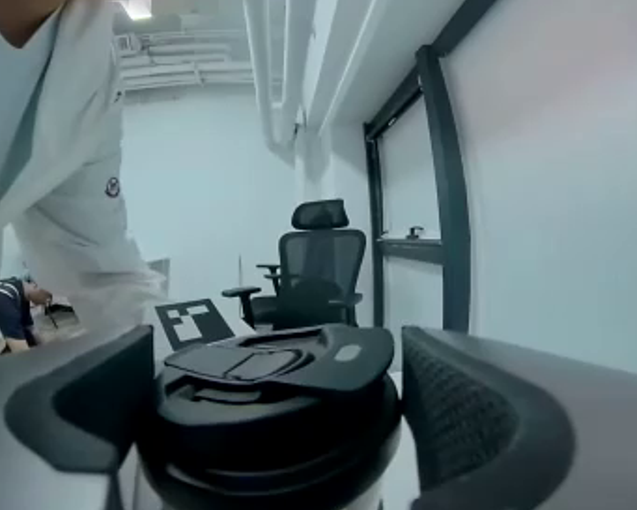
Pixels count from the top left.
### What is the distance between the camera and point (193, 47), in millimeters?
Around 2183 mm

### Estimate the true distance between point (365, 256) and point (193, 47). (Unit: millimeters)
Around 2618 mm

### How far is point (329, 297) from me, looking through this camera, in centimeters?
Around 146.3 cm

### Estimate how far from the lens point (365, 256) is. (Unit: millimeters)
Around 2005 mm

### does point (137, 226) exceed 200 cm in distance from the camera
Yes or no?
Yes

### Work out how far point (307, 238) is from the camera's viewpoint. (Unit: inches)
Around 62.4 in

